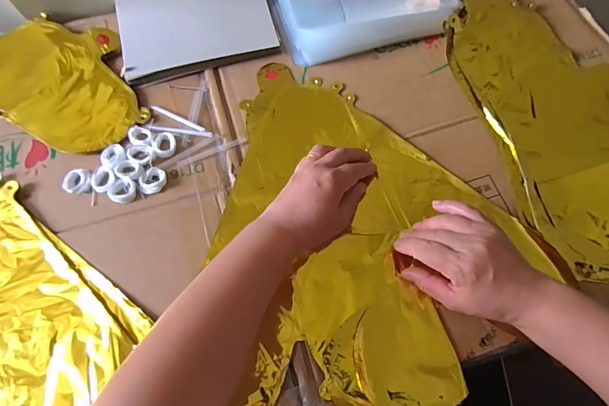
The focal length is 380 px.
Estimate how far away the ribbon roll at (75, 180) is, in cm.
42.1
